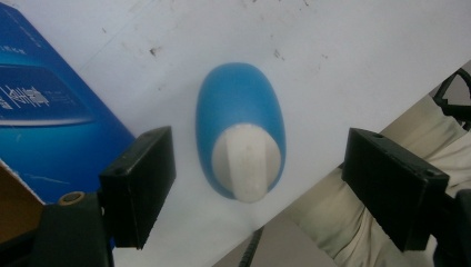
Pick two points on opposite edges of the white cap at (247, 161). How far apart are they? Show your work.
Real size ~ 3.2 cm
Edges: (221, 135), (270, 184)
Size in pixels = sqrt((270 - 221)**2 + (184 - 135)**2) = 69 px
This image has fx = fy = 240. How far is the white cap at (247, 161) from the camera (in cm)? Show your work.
Depth = focal length * real size / size in pixels = 240 * 3.2 / 69 = 11.1 cm
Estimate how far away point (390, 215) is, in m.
0.08
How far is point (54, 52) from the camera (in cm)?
26.6
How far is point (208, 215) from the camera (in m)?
0.32
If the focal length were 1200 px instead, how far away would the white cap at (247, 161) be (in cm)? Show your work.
Depth = focal length * real size / size in pixels = 1200 * 3.2 / 69 = 55.7 cm
